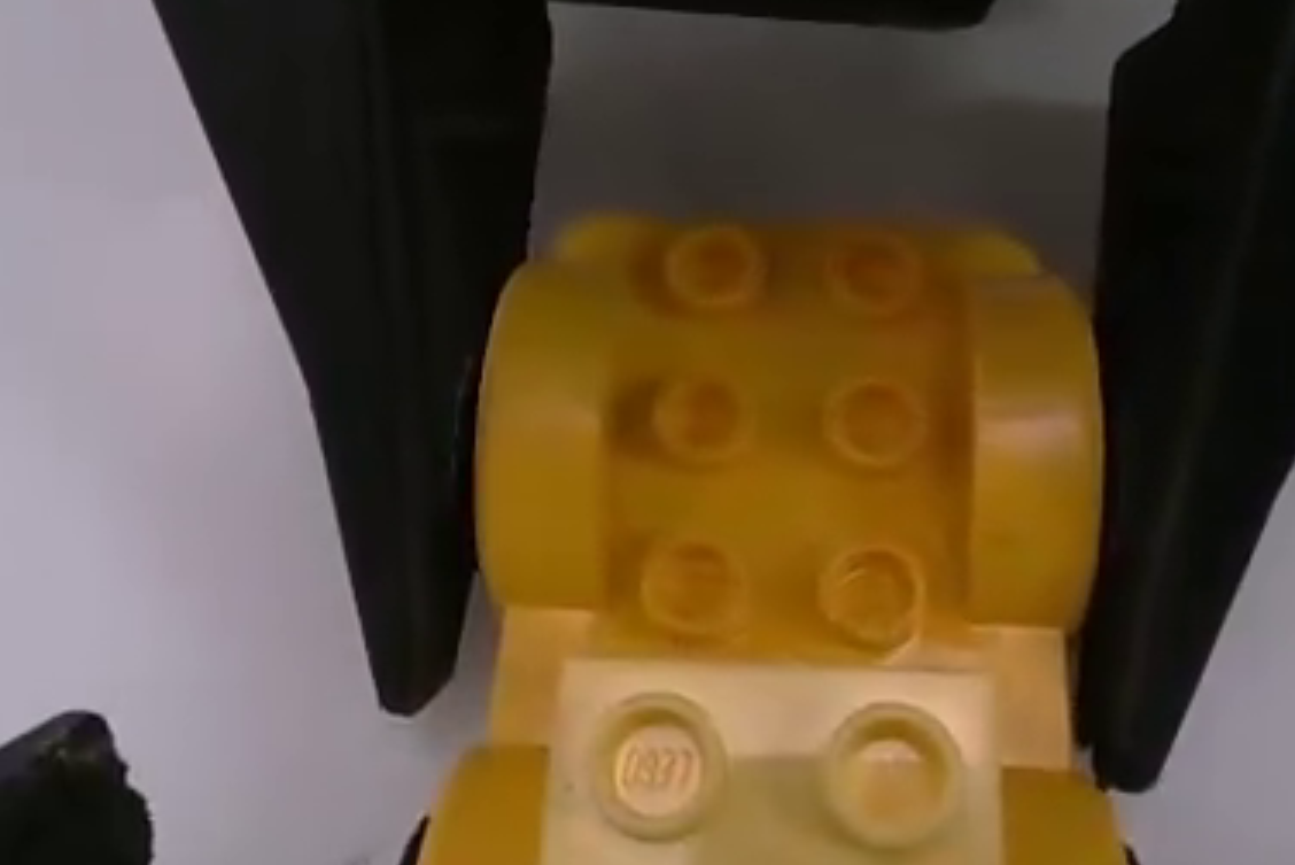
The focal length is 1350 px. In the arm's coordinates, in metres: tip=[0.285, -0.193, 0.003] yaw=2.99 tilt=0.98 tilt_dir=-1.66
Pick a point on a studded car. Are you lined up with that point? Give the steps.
Studded car: at (776, 780)
Going straight down, the gripper lands at: (749, 794)
Error right in the image ≈ 0.002 m
Error up in the image ≈ 0.001 m
Image right, in the arm's axes = (cos(yaw), sin(yaw)) = (cos(2.99), sin(2.99)) = (-0.989, 0.151)
Image up, in the arm's axes = (-sin(yaw), cos(yaw)) = (-0.151, -0.989)
Move = error right × image right + error up × image up = 0.002 × (-0.989, 0.151) + 0.001 × (-0.151, -0.989) = (-0.002, -0.001) m
Target = tip + move = (0.285, -0.193) + (-0.002, -0.001) = (0.283, -0.194) m
Length of the move = √((-0.002)² + (-0.001)²) = 0.002 m
Lined up (within 0.02 m)? 0.002 < 0.02, so yes
